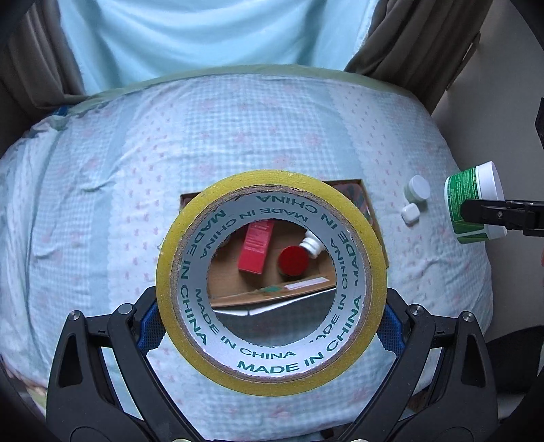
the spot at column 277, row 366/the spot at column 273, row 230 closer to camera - The spot at column 277, row 366
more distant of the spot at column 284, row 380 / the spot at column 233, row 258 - The spot at column 233, row 258
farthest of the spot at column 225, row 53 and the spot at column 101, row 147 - The spot at column 225, row 53
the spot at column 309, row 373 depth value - 6.4 cm
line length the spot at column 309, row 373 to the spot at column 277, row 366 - 1.5 cm
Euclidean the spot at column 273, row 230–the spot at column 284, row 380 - 33.9 cm
